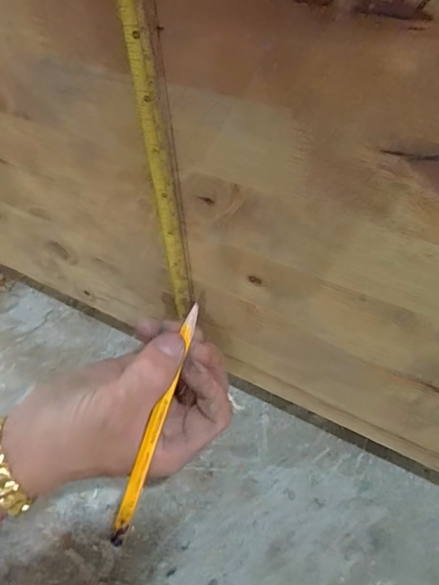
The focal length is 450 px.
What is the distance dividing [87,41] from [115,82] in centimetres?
1.9

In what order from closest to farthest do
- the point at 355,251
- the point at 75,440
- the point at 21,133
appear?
the point at 355,251 → the point at 75,440 → the point at 21,133

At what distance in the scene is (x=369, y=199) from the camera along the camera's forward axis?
0.173 meters

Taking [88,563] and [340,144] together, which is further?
[88,563]

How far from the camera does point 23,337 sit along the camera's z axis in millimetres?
388

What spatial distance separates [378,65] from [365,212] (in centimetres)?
5.5

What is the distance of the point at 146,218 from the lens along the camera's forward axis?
10.09 inches

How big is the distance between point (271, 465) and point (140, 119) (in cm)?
23.2

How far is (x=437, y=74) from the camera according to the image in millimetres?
132

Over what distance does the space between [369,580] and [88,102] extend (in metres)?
0.300

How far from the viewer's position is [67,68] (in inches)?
8.22

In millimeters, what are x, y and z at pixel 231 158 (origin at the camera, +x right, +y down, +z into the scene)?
(5, -57, 194)

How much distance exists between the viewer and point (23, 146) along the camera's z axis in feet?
0.895

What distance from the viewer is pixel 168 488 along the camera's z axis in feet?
0.984

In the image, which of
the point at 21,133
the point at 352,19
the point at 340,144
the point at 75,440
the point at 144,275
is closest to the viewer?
the point at 352,19

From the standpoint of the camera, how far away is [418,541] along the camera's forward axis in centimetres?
27.2

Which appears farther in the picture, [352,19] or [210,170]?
[210,170]

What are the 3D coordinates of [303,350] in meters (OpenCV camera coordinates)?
(0.049, 0.034, 0.264)

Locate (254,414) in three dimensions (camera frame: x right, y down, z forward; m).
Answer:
(0.026, 0.089, 0.331)

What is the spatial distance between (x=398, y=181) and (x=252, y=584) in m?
0.236

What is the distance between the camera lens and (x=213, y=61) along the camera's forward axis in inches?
6.57

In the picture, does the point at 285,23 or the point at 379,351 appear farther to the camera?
the point at 379,351

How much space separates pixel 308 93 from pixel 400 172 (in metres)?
0.042
